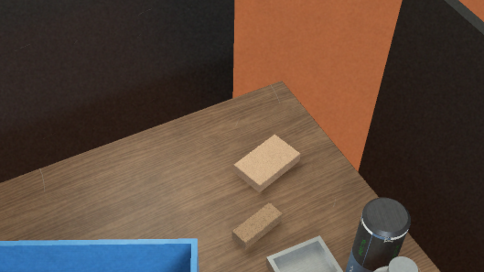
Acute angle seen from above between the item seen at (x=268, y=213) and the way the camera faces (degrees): 45
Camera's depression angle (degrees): 48
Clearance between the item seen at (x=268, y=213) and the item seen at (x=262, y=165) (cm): 3.0
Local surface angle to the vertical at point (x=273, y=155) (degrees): 90
